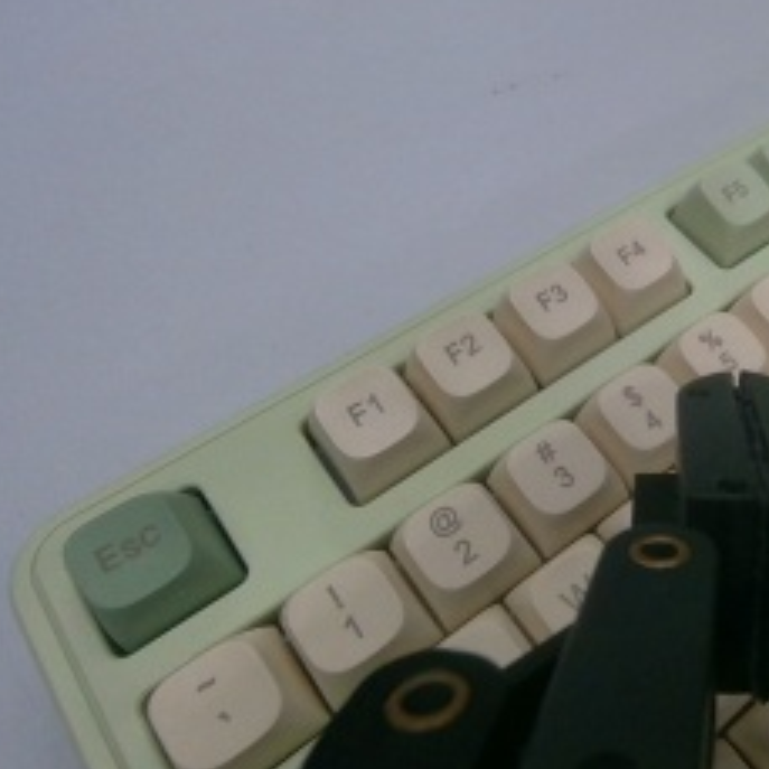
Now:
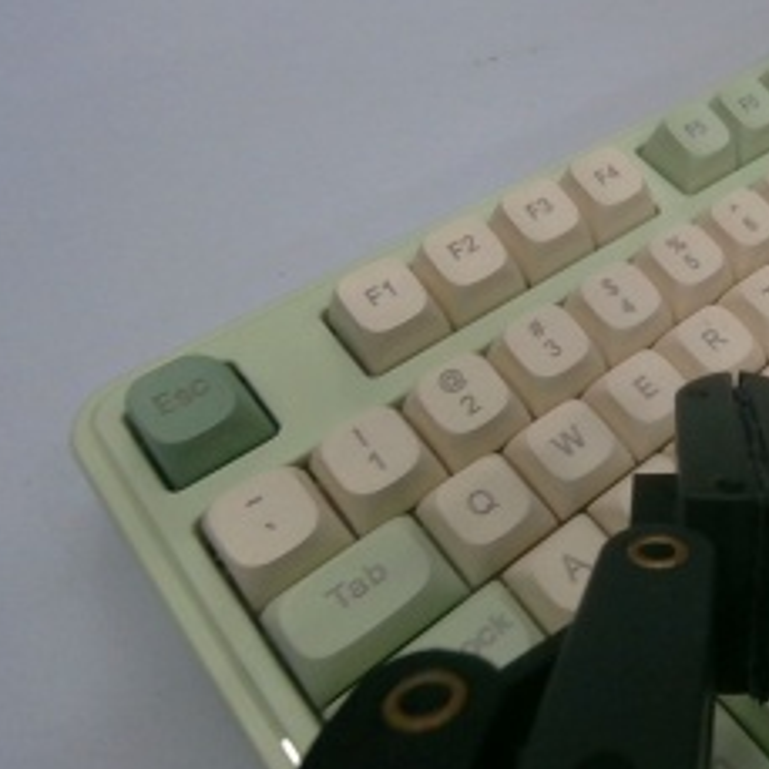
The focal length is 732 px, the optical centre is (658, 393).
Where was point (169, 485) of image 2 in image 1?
[116, 648]
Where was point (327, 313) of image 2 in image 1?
[307, 425]
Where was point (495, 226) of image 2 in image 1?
[500, 322]
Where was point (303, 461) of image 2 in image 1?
[272, 617]
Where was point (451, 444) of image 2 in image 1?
[444, 599]
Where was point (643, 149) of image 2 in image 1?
[674, 212]
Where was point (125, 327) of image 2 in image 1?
[101, 409]
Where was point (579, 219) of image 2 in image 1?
[598, 309]
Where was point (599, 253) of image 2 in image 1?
[621, 343]
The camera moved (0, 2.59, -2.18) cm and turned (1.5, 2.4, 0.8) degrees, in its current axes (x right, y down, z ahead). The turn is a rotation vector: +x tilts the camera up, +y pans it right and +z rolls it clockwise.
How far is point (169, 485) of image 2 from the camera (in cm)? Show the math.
In image 1: (116, 648)
Lens distortion: small
With the camera's turn undone = (116, 648) rotated by (-1.5, -2.4, -0.8) degrees = (65, 687)
Shift in y = 687 - 485 = 202 px
Pixels from centre = 687 - 393 = 294 px
Depth = (focal length * move down - pixels from centre * move ahead) / shift = (732 * 2.59 - 294 * (-2.18)) / 202 = (1895.88 - (-640.92)) / 202 = 2536.8 / 202 = 12.6 cm
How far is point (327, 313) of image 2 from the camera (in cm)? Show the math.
In image 1: (307, 425)
Lens distortion: small
With the camera's turn undone = (307, 425) rotated by (-1.5, -2.4, -0.8) degrees = (269, 450)
Shift in y = 450 - 313 = 137 px
Pixels from centre = 450 - 393 = 57 px
Depth = (focal length * move down - pixels from centre * move ahead) / shift = (732 * 2.59 - 57 * (-2.18)) / 137 = (1895.88 - (-124.26)) / 137 = 2020.14 / 137 = 14.7 cm
